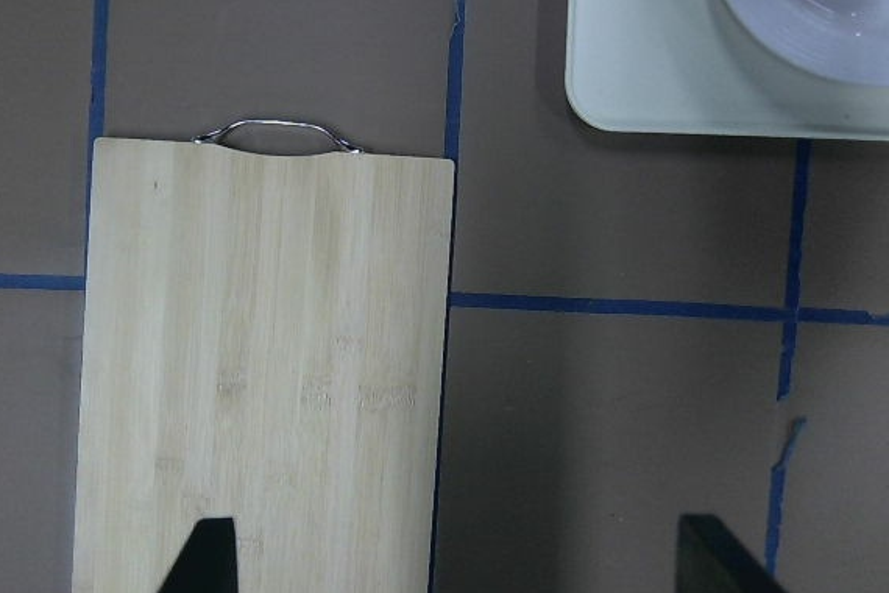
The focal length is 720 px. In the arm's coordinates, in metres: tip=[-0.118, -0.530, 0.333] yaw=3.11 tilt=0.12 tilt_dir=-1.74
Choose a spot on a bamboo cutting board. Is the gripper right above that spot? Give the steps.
Bamboo cutting board: pixel (267, 289)
Spot straight below the gripper: (409, 363)
Offset right in the picture ≈ -0.095 m
Offset up in the picture ≈ 0.053 m
Picture right, in the arm's axes = (cos(yaw), sin(yaw)) = (cos(3.11), sin(3.11)) = (-1.000, 0.032)
Picture up, in the arm's axes = (-sin(yaw), cos(yaw)) = (-0.032, -1.000)
Move = offset right × picture right + offset up × picture up = -0.095 × (-1.000, 0.032) + 0.053 × (-0.032, -1.000) = (0.093, -0.056) m
Target = tip + move = (-0.118, -0.530) + (0.093, -0.056) = (-0.025, -0.586) m
Length of the move = √(0.093² + (-0.056)²) = 0.109 m
Lined up (within 0.02 m)? 0.109 ≥ 0.02, so no
